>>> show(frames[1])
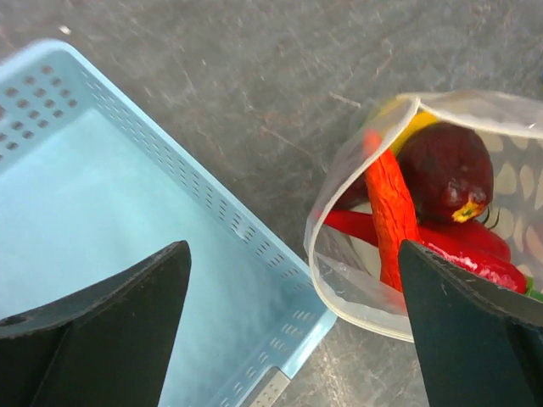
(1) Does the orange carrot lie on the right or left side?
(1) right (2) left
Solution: 1
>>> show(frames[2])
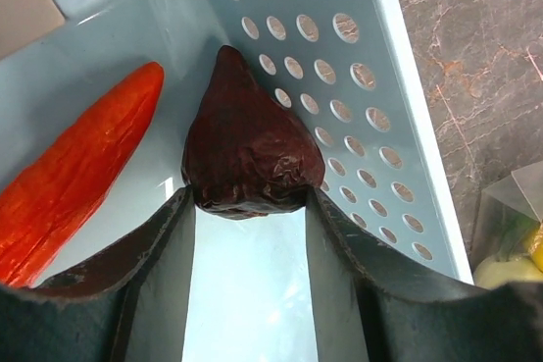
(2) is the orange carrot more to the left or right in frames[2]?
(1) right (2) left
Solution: 2
